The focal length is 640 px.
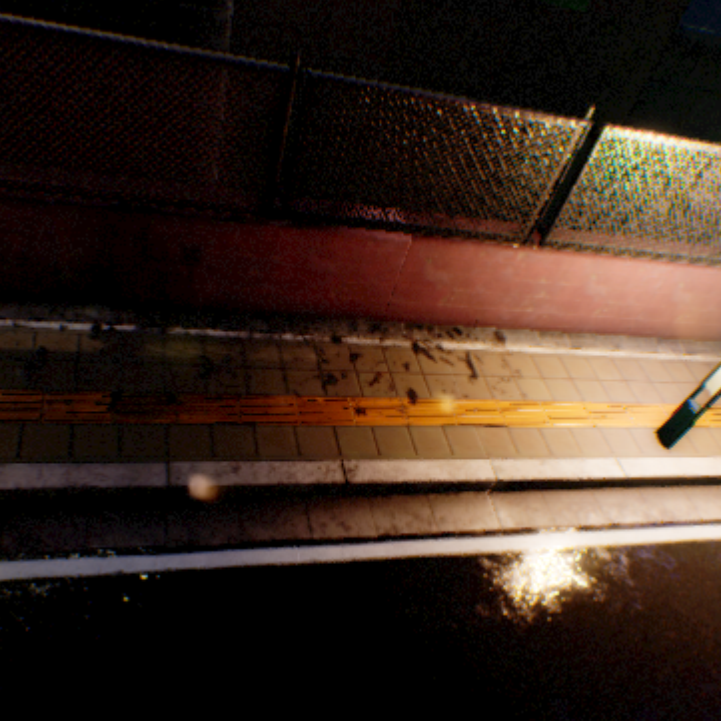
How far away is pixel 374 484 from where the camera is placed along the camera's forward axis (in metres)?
5.18

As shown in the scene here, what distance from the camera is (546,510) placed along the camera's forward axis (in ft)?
18.6

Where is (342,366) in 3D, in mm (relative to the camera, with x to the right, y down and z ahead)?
(-174, 72, 6064)

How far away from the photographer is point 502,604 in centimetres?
487

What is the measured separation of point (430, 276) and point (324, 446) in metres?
2.10

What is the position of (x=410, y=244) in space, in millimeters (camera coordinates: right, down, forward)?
(451, -1037, 6049)

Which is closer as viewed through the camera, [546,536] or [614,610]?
[614,610]

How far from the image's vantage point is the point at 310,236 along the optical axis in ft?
18.9

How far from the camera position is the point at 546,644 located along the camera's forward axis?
4.71m

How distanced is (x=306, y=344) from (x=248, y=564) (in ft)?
7.60

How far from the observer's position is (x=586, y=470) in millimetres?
5905

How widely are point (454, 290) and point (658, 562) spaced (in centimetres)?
317

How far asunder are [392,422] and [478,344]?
1679 millimetres

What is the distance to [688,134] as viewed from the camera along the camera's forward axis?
22.3 metres

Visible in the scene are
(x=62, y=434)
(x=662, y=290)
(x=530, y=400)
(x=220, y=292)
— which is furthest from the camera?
(x=662, y=290)

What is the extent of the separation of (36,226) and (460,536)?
166 inches

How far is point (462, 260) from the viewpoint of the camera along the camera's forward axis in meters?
6.32

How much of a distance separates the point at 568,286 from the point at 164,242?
4056mm

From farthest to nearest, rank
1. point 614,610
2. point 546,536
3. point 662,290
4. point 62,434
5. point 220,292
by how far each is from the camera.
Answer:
point 662,290 > point 220,292 > point 546,536 > point 614,610 > point 62,434

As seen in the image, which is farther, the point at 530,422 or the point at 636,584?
the point at 530,422

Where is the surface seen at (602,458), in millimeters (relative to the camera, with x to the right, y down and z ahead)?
(2295, 944, 6080)

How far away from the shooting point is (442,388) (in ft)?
20.4

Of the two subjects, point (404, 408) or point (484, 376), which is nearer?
point (404, 408)
